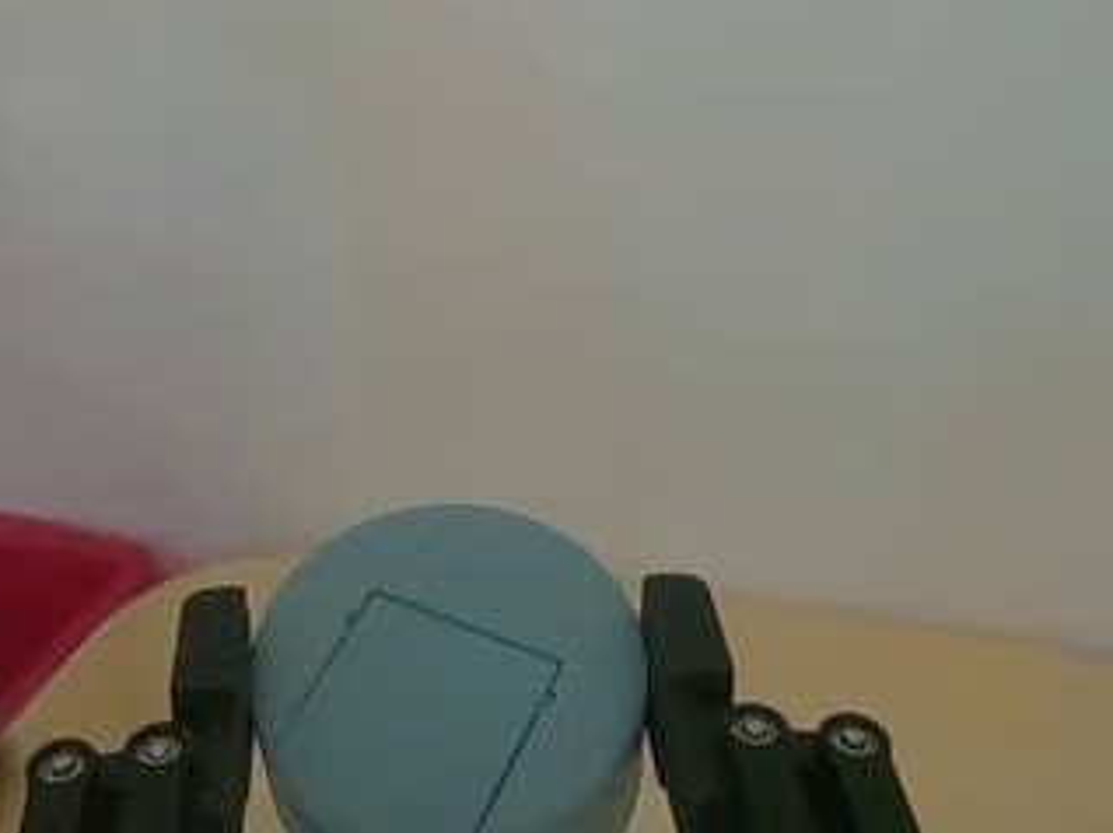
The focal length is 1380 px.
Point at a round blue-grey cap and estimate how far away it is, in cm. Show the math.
Location: (442, 729)
Edge pixels: (257, 710), (645, 710)
Span in pixels = 645 − 257 = 388 px
True span ≈ 4.5 cm
Depth = focal length × true span / span in pixels = 1380 × 4.5 / 388 = 16.0 cm
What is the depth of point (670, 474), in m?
0.383
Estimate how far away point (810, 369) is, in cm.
34.8
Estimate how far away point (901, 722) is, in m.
0.365
